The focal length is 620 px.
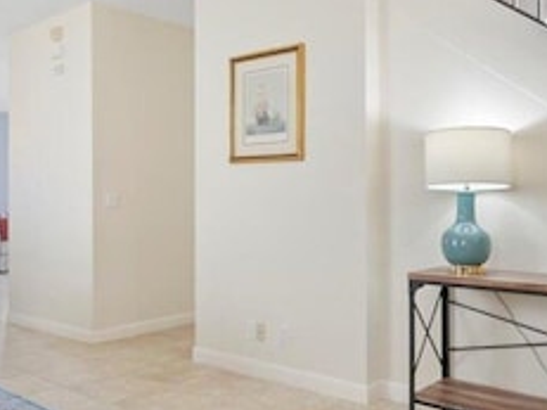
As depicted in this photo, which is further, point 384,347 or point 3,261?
point 3,261

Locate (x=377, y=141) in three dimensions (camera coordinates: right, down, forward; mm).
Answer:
(558, -350, 3433)

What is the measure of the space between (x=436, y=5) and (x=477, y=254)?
132 cm

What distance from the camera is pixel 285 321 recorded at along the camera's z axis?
372 cm

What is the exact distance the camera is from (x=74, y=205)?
4837mm

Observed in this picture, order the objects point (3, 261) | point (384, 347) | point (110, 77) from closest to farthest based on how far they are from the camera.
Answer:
point (384, 347) < point (110, 77) < point (3, 261)

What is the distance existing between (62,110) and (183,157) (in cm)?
108

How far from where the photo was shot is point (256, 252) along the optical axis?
12.7 ft

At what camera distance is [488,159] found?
2797mm

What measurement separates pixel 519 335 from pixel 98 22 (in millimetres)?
3662

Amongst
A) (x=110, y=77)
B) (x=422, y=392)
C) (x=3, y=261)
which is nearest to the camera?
(x=422, y=392)

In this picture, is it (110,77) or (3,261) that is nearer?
(110,77)

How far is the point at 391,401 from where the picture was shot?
3395 mm

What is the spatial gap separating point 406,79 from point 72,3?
2.83 m

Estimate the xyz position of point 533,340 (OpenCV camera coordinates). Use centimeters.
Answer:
(120, 63, 297)

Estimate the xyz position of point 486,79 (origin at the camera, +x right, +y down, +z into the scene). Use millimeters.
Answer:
(1032, -615, 3100)

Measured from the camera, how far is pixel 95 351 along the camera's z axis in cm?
442

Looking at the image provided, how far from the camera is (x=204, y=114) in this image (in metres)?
4.14

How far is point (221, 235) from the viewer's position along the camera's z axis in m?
4.08

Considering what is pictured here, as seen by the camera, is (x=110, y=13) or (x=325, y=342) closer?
(x=325, y=342)

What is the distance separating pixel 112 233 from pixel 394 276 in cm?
235

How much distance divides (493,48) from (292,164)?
4.10 feet

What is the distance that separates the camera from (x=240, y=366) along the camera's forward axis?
12.9 ft
